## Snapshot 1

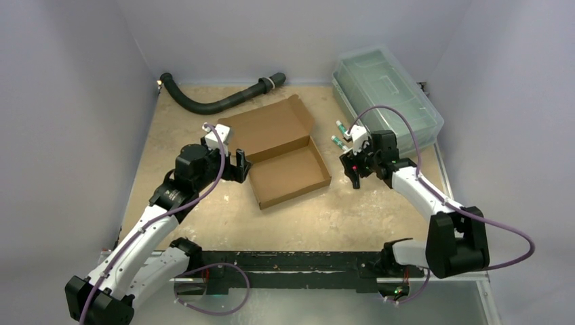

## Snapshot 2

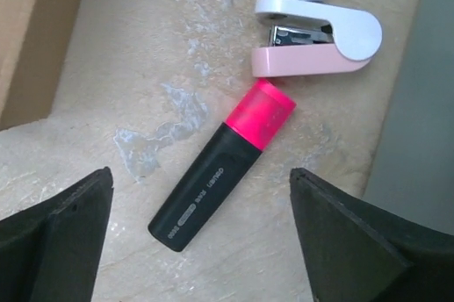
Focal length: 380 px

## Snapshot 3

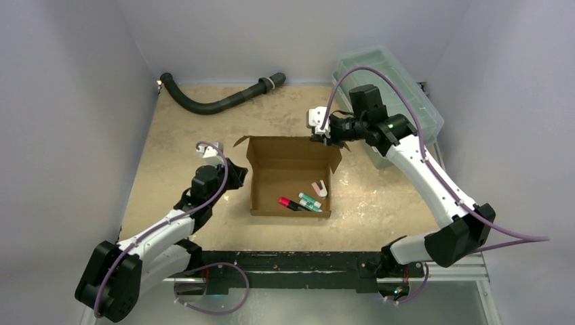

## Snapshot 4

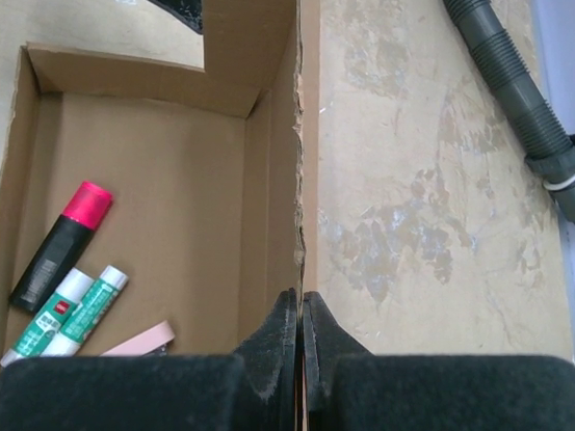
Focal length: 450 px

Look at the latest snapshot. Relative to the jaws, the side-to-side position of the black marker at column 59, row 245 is 7.3 inches to the left.
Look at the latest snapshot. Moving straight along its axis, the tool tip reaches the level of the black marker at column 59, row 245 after 5.2 inches.
